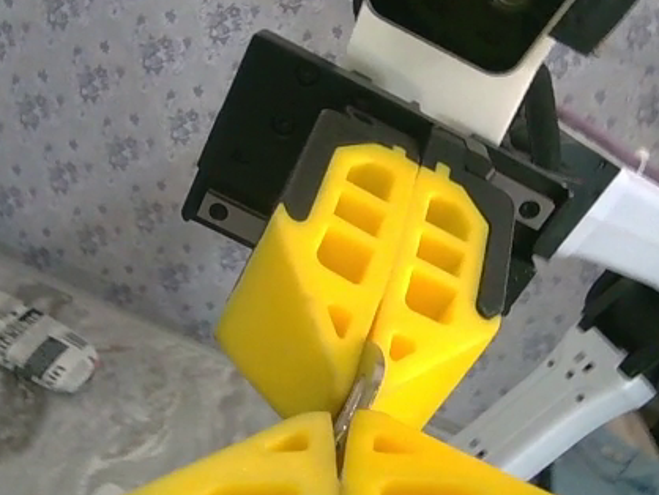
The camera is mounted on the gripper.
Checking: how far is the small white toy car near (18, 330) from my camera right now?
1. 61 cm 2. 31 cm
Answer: 1. 61 cm
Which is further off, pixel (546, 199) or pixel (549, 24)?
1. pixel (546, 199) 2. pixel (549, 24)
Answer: 1. pixel (546, 199)
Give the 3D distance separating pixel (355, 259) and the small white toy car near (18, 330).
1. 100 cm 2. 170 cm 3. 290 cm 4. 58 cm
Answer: 4. 58 cm
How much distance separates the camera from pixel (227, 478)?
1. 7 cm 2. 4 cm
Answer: 1. 7 cm
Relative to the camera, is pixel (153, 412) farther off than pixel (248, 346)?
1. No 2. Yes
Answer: 2. Yes
